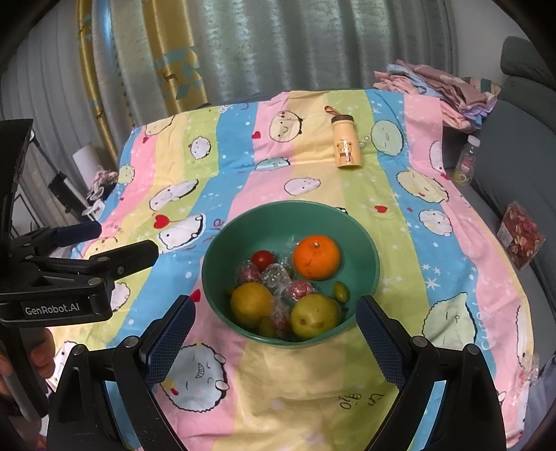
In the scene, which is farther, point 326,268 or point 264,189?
point 264,189

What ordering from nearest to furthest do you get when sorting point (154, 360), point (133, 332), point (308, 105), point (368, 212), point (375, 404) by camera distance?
point (154, 360), point (375, 404), point (133, 332), point (368, 212), point (308, 105)

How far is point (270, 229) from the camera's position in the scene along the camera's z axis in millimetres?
329

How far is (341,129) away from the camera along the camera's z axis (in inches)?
19.09

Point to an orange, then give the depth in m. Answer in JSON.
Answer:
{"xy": [315, 257], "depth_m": 0.275}

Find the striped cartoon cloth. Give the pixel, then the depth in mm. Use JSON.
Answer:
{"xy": [410, 215], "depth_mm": 376}

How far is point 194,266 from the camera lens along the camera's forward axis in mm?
352

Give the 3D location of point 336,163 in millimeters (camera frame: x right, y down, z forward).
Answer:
(158, -194, 521)

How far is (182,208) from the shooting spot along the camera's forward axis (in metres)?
0.507

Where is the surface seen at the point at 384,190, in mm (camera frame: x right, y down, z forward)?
(251, -110, 443)

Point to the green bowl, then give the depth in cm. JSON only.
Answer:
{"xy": [368, 250], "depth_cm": 24.3}

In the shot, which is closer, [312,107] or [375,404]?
[375,404]

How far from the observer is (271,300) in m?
0.247

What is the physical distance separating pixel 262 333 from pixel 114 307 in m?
0.313

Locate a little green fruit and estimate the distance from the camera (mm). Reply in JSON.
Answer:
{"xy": [340, 290], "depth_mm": 273}

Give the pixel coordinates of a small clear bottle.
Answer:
(466, 163)

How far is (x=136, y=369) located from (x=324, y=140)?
61.8 centimetres

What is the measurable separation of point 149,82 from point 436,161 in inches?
53.51

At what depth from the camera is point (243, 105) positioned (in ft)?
1.888

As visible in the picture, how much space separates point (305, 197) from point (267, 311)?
0.897ft

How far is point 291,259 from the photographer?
31.6 centimetres

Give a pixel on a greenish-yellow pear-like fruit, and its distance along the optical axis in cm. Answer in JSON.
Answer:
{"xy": [315, 316], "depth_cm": 21.1}

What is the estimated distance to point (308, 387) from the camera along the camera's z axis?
19.3 cm
